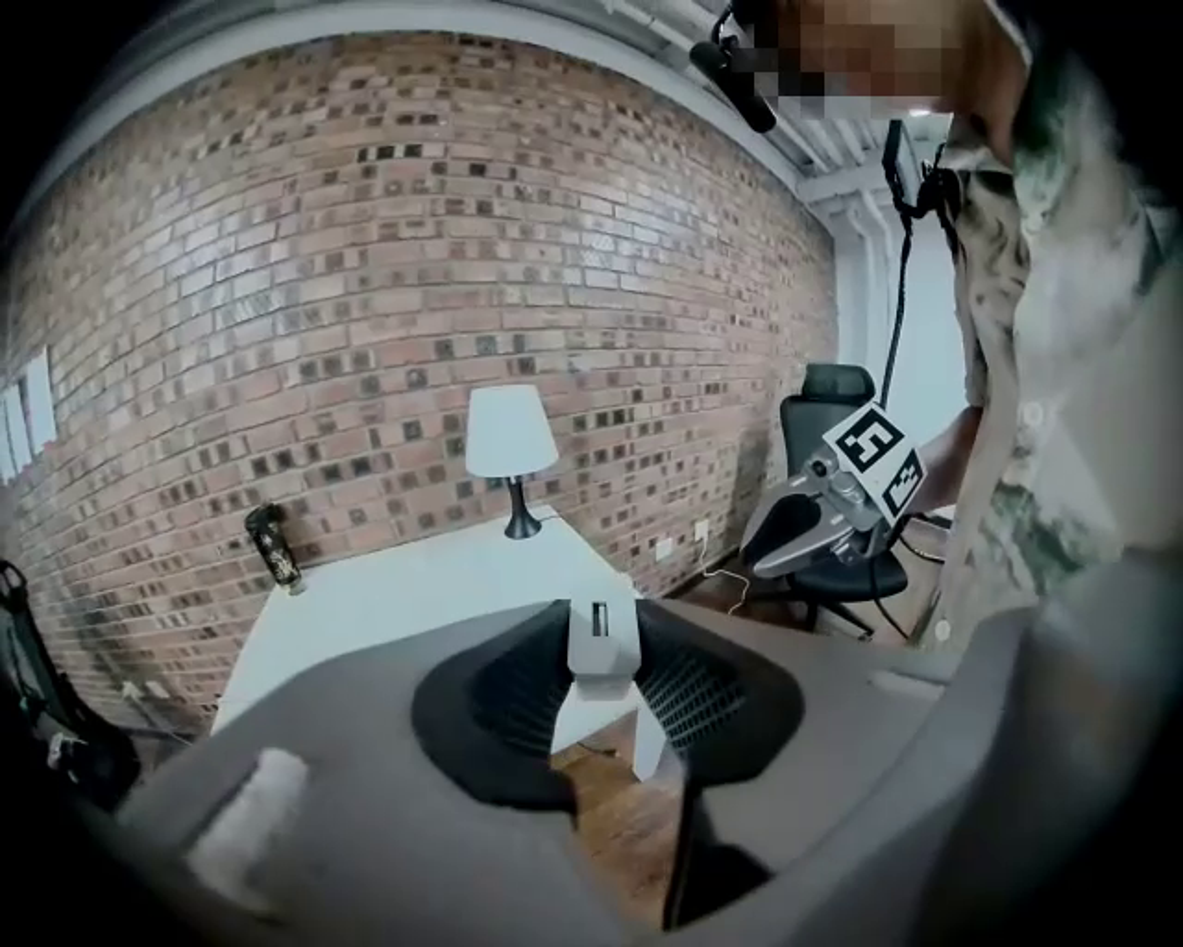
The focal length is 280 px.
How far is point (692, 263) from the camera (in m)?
0.850
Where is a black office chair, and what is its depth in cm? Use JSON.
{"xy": [803, 424], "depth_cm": 101.5}
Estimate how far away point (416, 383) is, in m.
0.553
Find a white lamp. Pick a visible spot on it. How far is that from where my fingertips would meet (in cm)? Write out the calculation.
Where the fingertips would meet: pixel (613, 596), depth ≈ 11.0 cm
White lamp: pixel (509, 444), depth ≈ 53.3 cm
Forward = object depth - fingertip depth = 53.3 - 11.0 = 42.3 cm
Right of the fingertips ≈ -17.6 cm
Down from the fingertips ≈ -10.1 cm
Straight-line distance = √(forward² + right² + down²) = √(42.3² + (-17.6)² + (-10.1)²) = 46.9 cm
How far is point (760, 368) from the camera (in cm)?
121.9
